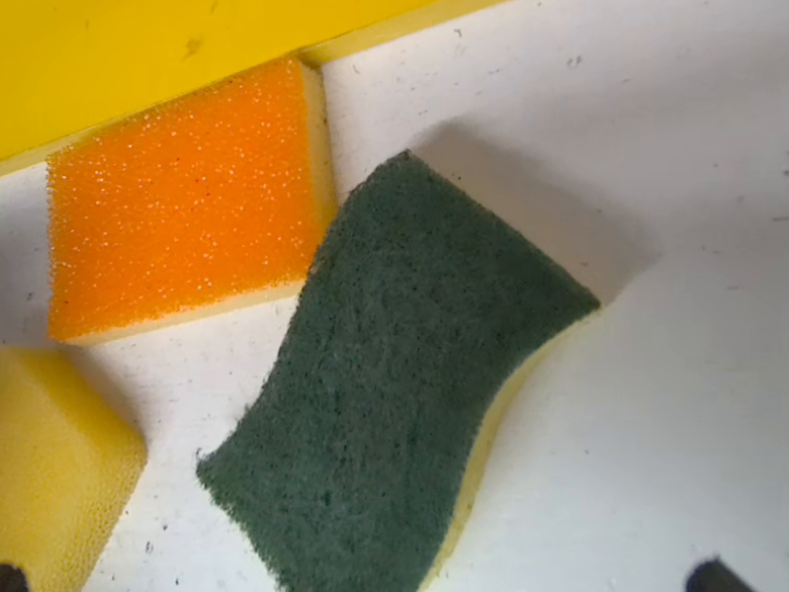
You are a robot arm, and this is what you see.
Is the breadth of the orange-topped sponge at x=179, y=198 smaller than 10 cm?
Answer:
yes
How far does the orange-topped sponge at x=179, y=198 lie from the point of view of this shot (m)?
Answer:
I'd estimate 0.233 m.
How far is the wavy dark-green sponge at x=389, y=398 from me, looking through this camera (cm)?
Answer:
It's 17.8 cm away.
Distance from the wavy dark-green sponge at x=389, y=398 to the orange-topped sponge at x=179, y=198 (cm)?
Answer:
Looks like 10.1 cm.
